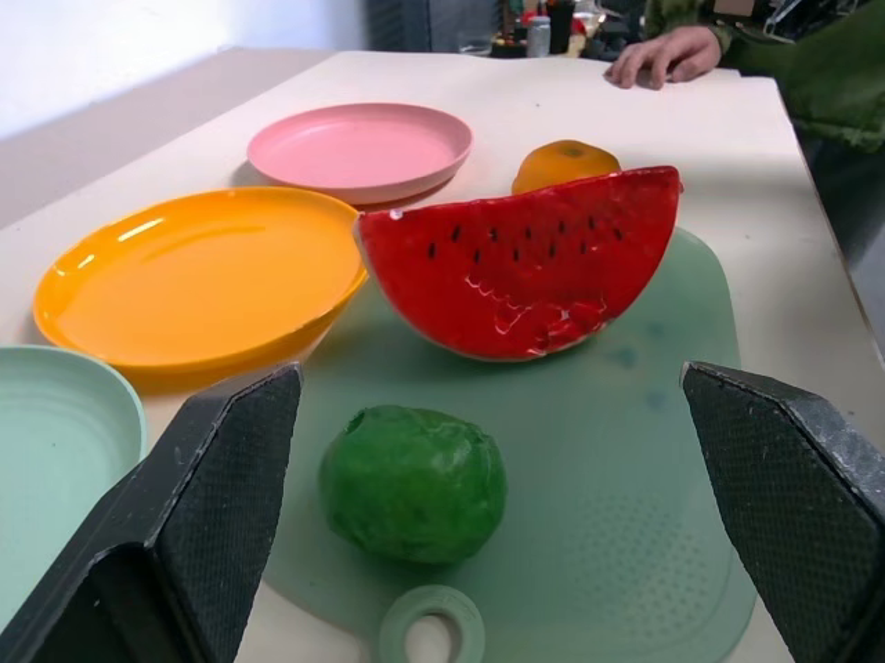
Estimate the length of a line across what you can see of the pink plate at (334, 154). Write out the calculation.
True size ≈ 18.3 cm
Edges: (248, 154), (468, 154)
Size in the image = 468 − 248 = 220 px
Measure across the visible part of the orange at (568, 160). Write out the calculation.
True size ≈ 5.6 cm
Edges: (519, 172), (606, 151)
Size in the image = √((606 − 519)² + (172 − 151)²) = 89 px
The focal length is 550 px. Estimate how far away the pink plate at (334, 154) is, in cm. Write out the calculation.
Depth = focal length × true size ÷ size in the image = 550 × 18.3 ÷ 220 = 45.8 cm
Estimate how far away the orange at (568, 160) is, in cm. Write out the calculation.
Depth = focal length × true size ÷ size in the image = 550 × 5.6 ÷ 89 = 34.6 cm
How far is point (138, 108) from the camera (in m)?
0.643
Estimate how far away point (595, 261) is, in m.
0.255
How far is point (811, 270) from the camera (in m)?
0.331
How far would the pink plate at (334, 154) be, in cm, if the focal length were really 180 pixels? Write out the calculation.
Depth = focal length × true size ÷ size in the image = 180 × 18.3 ÷ 220 = 15.0 cm
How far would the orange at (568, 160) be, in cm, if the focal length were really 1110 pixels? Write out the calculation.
Depth = focal length × true size ÷ size in the image = 1110 × 5.6 ÷ 89 = 69.8 cm
